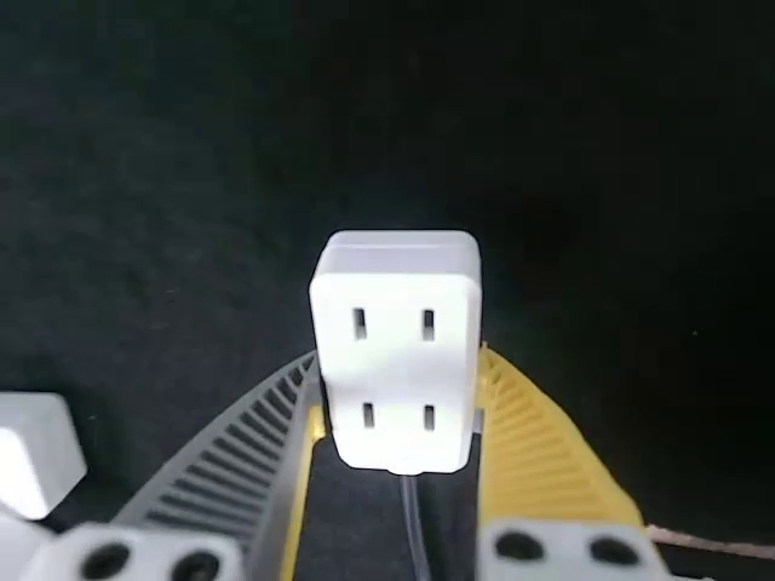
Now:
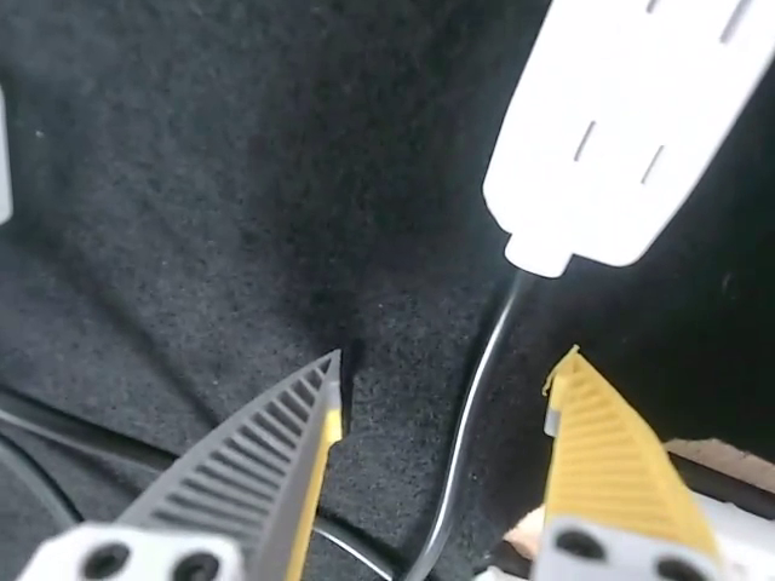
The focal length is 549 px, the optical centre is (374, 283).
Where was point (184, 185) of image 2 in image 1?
[181, 424]
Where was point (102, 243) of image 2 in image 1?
[141, 473]
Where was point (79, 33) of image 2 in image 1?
[94, 350]
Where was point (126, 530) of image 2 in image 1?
on the gripper
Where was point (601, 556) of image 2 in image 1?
on the gripper
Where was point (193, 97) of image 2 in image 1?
[170, 369]
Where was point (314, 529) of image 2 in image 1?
out of view
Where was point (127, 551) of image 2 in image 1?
on the gripper
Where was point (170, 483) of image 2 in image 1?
on the gripper
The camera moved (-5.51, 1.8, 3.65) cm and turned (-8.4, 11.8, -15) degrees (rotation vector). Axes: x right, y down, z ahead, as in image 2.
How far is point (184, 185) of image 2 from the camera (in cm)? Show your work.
Match in image 1: (181, 424)
Lens distortion: small
Corrected for the turn = (181, 424) rotated by (8.4, -11.8, 15) degrees = (26, 277)
Disparity in x = 26 - 184 = -158 px
Pixels from centre = 26 - 374 = -348 px
Depth = (focal length · move right - pixels from centre · move ahead) / disparity = (549 · (-5.51) - (-348) · 3.65) / (-158) = (-3024.99 - (-1270.2)) / (-158) = -1754.79 / (-158) = 11.1 cm
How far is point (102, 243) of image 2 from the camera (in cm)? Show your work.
Match in image 1: (141, 473)
Lens distortion: small
Corrected for the turn = (141, 473) rotated by (8.4, -11.8, 15) degrees = (-32, 318)
Disparity in x = -32 - 102 = -134 px
Pixels from centre = -32 - 374 = -406 px
Depth = (focal length · move right - pixels from centre · move ahead) / disparity = (549 · (-5.51) - (-406) · 3.65) / (-134) = (-3024.99 - (-1481.9)) / (-134) = -1543.09 / (-134) = 11.5 cm
